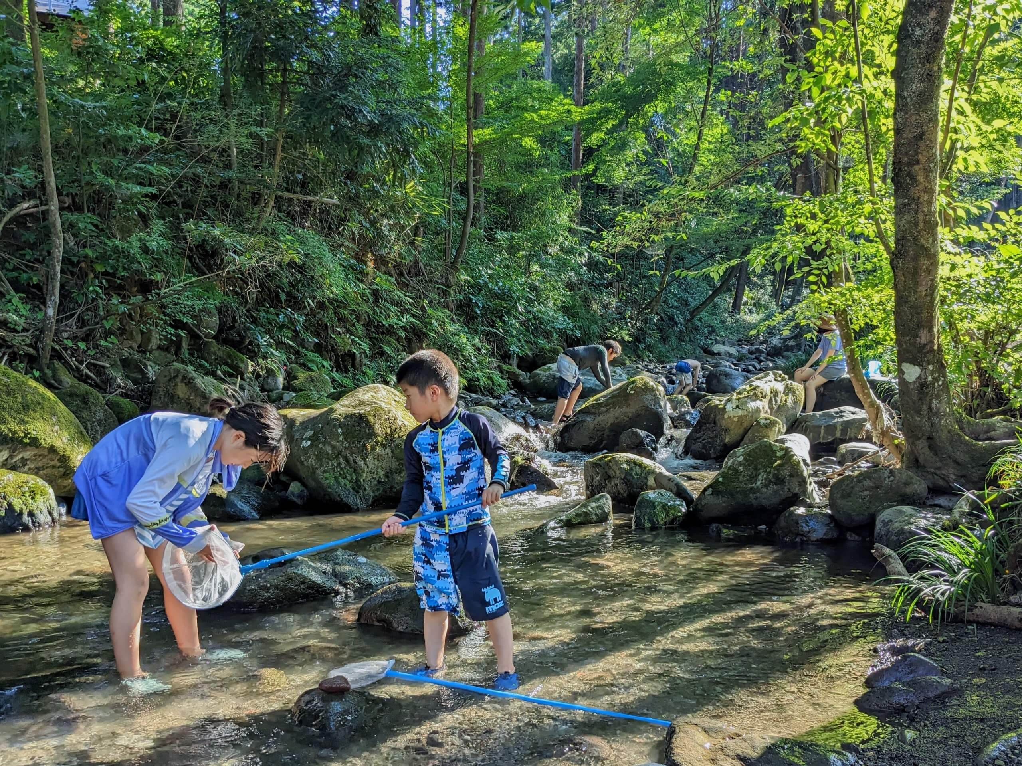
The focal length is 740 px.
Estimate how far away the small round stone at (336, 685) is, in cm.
343.4
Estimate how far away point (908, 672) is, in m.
3.445
